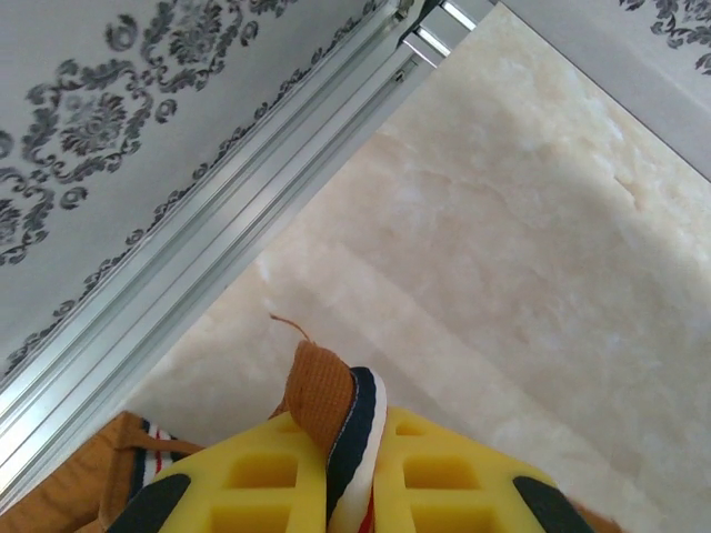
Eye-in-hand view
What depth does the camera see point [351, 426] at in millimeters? 69
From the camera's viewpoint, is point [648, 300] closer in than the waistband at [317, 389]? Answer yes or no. no
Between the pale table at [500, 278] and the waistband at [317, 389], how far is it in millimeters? 210
